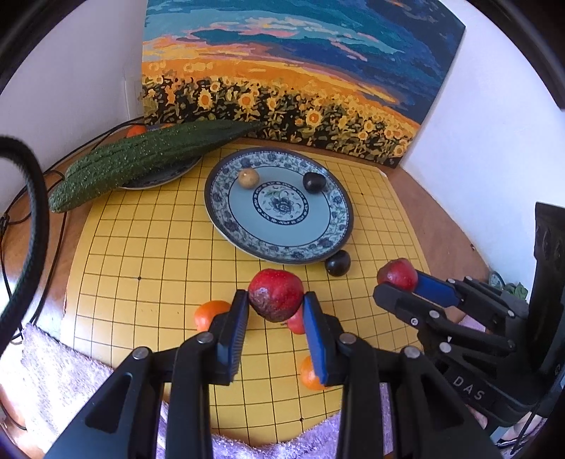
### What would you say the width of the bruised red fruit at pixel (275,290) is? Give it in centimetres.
2.9 cm

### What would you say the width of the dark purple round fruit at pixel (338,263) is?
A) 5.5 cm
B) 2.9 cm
B)

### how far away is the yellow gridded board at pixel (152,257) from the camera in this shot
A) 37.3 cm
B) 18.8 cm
B)

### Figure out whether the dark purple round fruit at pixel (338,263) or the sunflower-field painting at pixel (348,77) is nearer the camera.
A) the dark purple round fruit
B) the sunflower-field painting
A)

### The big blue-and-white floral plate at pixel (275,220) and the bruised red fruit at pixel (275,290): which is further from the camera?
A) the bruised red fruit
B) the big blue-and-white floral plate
B)

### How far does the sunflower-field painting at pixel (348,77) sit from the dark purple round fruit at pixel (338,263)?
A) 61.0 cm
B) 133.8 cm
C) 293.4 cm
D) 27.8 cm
D)

